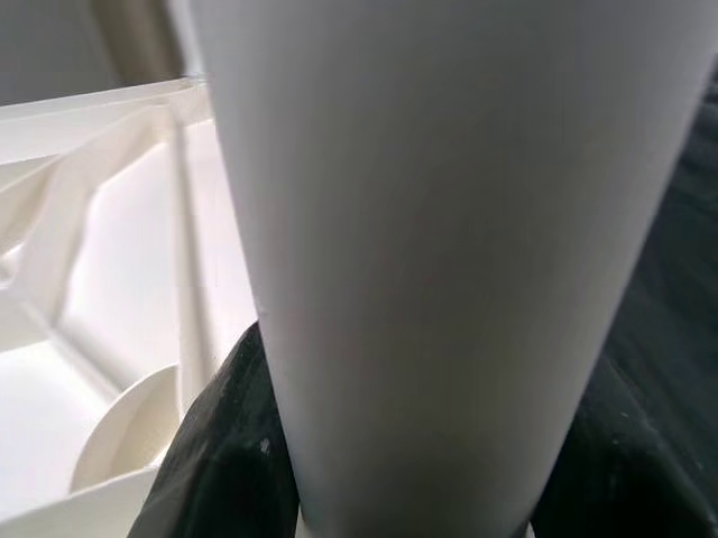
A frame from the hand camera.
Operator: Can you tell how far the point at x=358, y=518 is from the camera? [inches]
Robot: 2.4
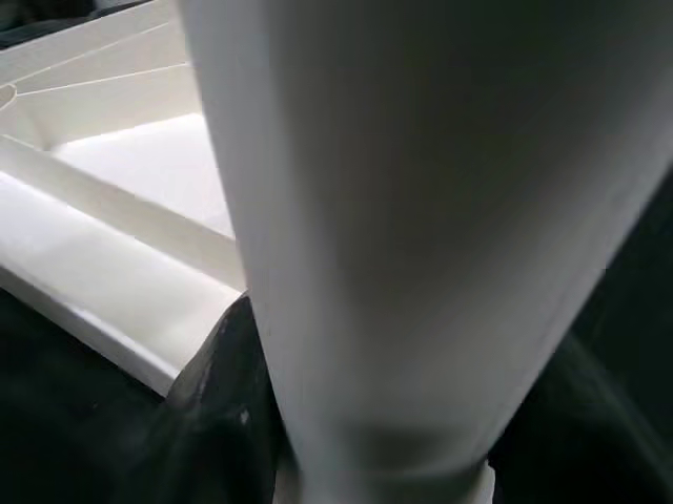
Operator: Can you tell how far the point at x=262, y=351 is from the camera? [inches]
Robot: 2.5
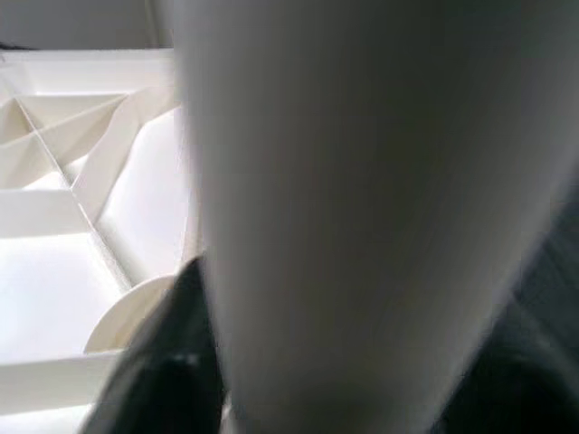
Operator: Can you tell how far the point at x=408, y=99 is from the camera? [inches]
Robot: 1.7
